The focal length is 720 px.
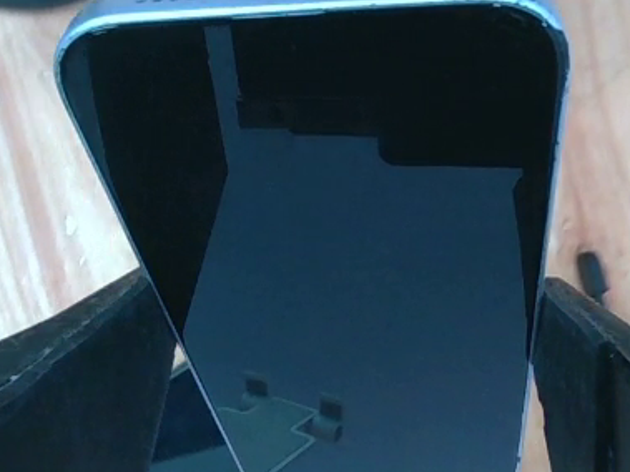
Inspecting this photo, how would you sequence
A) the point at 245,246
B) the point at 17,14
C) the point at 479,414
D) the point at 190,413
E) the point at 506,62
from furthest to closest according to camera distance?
the point at 190,413 → the point at 17,14 → the point at 479,414 → the point at 245,246 → the point at 506,62

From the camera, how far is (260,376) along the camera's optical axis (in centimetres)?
14.6

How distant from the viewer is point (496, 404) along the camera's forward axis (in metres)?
0.147

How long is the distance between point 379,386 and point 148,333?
0.047 metres

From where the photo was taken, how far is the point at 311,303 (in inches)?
5.03

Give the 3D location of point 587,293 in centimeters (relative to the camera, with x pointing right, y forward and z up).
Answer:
(13.2, 33.5, -2.8)

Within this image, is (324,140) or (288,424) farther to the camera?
(288,424)

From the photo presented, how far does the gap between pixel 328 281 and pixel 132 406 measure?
3.9 centimetres

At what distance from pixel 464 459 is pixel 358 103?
0.101 m

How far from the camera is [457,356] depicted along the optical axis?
0.446 feet

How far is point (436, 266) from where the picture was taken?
119 millimetres

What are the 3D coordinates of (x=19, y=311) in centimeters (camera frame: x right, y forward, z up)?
(-12.6, 32.2, -3.2)

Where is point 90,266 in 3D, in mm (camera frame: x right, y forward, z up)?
(-96, 321, -13)

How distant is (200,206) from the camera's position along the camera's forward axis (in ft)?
0.370

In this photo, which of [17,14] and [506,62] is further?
[17,14]

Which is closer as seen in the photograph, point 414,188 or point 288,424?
point 414,188

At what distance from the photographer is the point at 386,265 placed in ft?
0.391

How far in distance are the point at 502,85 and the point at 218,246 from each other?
5.3cm

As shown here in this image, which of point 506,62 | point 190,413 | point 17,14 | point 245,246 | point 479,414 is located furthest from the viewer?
point 190,413

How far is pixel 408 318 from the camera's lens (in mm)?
129

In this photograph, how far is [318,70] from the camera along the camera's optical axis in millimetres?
93

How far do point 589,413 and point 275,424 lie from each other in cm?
7.7

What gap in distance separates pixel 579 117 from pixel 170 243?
10.43 inches
